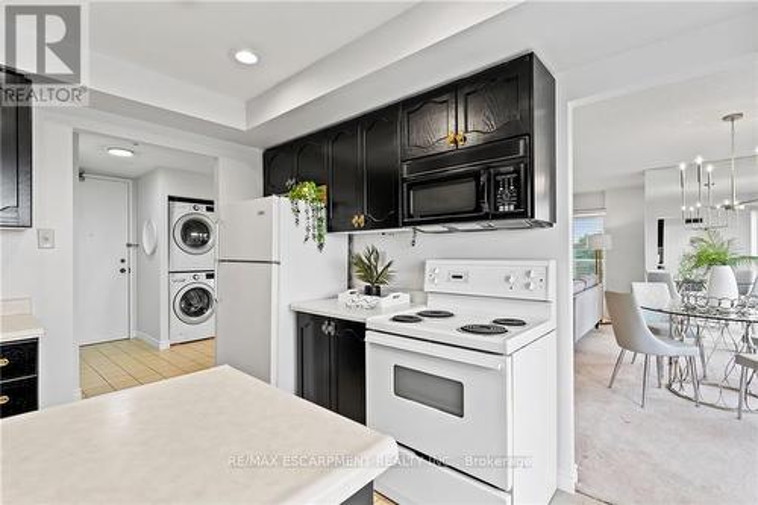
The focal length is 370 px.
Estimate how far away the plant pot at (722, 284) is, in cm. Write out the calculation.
Opposite edges: (720, 265), (720, 304)
Real span ≈ 32.0 cm
Apparent span = 304 − 265 = 39 px
Distance from the camera = focal length × real span / apparent span = 370 × 32.0 / 39 = 303.6 cm
